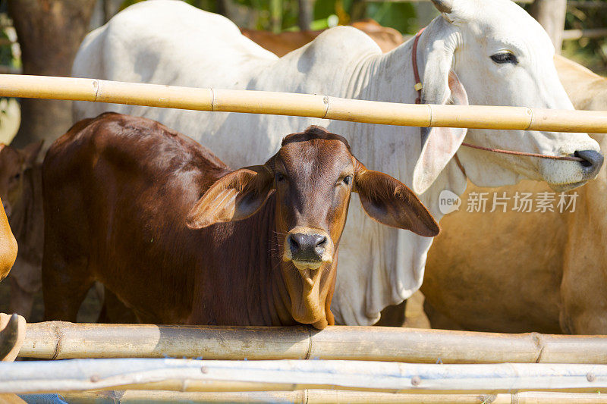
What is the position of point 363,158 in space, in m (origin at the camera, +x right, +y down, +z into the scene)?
(0.27, -0.20, 6.51)

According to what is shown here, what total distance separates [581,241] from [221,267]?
211 cm

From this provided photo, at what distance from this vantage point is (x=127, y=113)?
8.03 m

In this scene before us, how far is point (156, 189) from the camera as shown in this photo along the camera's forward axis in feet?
20.2

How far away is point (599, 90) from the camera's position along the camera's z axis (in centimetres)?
715

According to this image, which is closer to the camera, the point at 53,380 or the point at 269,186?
the point at 53,380

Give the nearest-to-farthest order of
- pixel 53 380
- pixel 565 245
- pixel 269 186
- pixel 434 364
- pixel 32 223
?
pixel 53 380 < pixel 434 364 < pixel 269 186 < pixel 565 245 < pixel 32 223

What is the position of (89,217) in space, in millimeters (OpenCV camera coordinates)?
(-985, 73, 6562)

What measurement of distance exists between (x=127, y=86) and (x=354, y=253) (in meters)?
2.16

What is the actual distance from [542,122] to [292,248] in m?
1.17

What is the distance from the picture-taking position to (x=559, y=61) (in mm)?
8211

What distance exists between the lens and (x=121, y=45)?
8.40m

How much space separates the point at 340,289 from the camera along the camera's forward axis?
652 centimetres

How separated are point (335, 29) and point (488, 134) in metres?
1.34

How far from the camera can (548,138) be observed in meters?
5.81

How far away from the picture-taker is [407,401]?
14.9 feet

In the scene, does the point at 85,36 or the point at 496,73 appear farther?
the point at 85,36

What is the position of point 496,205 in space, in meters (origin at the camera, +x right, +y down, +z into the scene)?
(1.04, 0.02, 7.68)

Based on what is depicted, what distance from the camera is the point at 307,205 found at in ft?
15.0

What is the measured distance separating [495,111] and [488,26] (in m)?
1.02

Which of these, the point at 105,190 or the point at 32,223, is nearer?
the point at 105,190

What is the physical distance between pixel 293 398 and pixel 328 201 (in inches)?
25.5

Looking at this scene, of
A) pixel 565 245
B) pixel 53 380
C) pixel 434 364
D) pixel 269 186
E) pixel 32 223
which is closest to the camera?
pixel 53 380
